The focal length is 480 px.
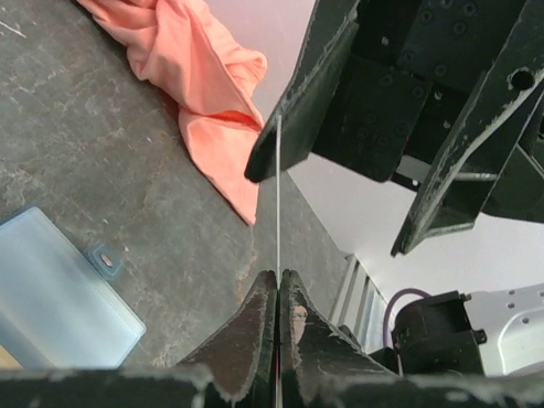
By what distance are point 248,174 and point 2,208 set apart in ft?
0.585

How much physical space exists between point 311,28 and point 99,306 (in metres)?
0.187

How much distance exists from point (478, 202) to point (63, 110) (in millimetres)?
295

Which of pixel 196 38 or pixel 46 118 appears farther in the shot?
pixel 196 38

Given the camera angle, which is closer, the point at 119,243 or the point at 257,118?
the point at 119,243

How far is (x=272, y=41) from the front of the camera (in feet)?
2.252

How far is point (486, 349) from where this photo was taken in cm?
38.0

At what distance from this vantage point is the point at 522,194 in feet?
0.939

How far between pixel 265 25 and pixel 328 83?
20.73 inches

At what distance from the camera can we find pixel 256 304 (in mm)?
114

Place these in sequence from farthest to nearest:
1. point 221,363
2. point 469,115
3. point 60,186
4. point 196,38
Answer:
point 196,38 → point 60,186 → point 469,115 → point 221,363

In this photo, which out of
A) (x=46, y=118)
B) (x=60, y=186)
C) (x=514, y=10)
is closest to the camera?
(x=514, y=10)

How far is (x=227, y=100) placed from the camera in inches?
18.17

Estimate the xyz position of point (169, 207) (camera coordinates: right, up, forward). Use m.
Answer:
(-0.086, -0.004, 0.405)

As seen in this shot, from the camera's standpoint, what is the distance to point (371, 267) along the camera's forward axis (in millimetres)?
761

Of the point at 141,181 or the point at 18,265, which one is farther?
the point at 141,181

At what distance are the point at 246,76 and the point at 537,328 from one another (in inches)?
16.92

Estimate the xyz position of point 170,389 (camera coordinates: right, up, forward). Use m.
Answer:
(-0.007, -0.013, 0.033)

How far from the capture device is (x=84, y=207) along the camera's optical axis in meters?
0.323

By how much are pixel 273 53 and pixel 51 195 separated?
46.2 cm

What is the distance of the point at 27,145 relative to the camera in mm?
310

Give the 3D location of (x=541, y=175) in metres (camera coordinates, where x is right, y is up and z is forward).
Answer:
(0.162, 0.017, 0.281)

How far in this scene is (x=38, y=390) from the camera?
3.3cm
